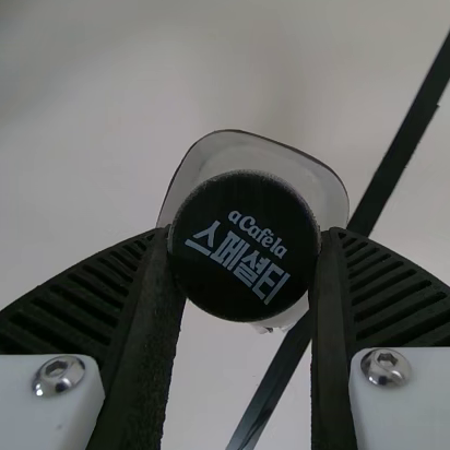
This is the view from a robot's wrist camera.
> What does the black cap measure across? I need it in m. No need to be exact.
About 0.04 m.
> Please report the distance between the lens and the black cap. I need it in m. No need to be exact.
About 0.10 m.
